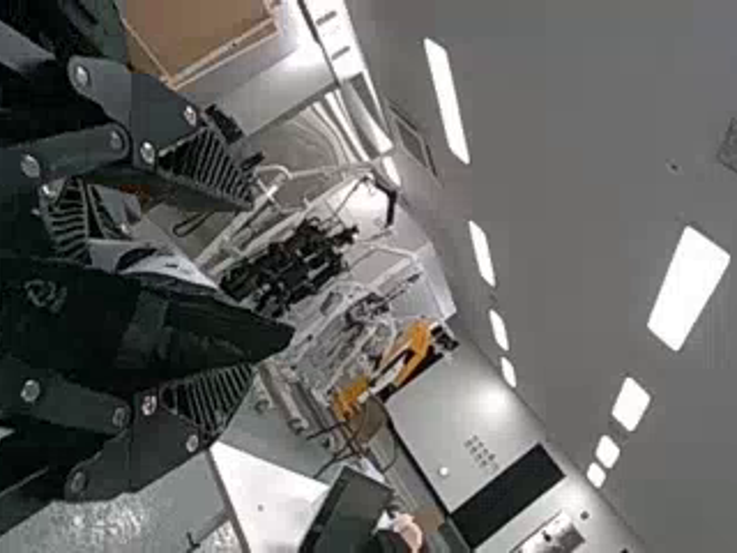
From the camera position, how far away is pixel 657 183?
252.2 centimetres

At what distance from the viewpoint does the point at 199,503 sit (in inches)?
94.85

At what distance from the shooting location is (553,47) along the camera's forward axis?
104.24 inches

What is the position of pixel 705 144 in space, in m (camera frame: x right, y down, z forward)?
(1.502, -0.592, 2.078)

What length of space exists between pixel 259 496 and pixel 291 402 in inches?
142.73

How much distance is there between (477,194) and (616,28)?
9.389ft

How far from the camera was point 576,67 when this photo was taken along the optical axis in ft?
8.448

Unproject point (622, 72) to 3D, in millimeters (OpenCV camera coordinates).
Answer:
(1226, -985, 2287)

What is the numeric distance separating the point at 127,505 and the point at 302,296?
1.742 metres

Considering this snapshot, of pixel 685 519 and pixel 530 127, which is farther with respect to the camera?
pixel 685 519

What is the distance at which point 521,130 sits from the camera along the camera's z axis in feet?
11.538

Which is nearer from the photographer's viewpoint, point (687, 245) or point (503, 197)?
point (687, 245)

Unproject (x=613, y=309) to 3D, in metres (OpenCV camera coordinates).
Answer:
(1.977, 0.269, 3.854)

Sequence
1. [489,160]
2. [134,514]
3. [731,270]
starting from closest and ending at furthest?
[134,514]
[731,270]
[489,160]

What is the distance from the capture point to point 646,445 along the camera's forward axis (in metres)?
4.947

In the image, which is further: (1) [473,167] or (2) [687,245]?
(1) [473,167]

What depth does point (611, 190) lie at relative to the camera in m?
2.937

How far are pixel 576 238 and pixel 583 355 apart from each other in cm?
185.7

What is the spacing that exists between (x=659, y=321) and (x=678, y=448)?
190.9cm

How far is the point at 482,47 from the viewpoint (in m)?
3.340

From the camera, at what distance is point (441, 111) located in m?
4.624

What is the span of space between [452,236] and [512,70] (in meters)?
3.608

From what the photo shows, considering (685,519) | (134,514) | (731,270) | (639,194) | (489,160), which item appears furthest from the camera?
(685,519)
